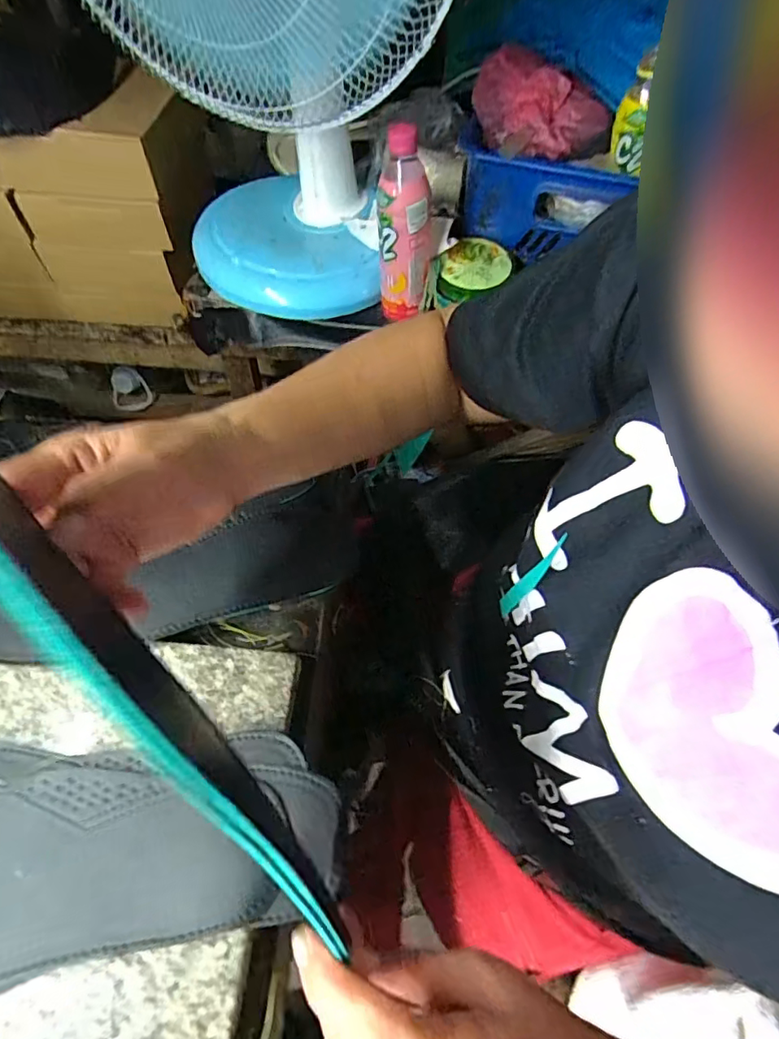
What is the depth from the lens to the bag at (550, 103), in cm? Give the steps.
Edge pixels: (474, 112), (611, 112)
Physical span across the view ~ 16.7 cm
Span in pixels = 611 - 474 = 137 px
Focal length ~ 520 px
Depth = focal length * physical span / span in pixels = 520 * 16.7 / 137 = 63.4 cm
